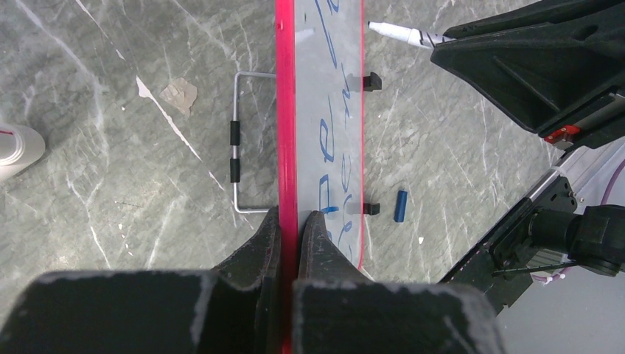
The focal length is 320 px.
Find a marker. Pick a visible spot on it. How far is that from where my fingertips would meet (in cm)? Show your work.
Where the fingertips would meet: at (298, 216), depth ≈ 14.9 cm
Marker: at (419, 38), depth ≈ 20.4 cm
Ahead = object depth - fingertip depth = 20.4 - 14.9 = 5.5 cm
Right of the fingertips ≈ 7.6 cm
Down from the fingertips ≈ -10.8 cm
Distance = sqrt(ahead^2 + right^2 + down^2) = sqrt(5.5^2 + 7.6^2 + (-10.8)^2) = 14.3 cm
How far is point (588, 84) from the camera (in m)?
0.157
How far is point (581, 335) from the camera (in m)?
0.588
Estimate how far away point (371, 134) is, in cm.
40.5
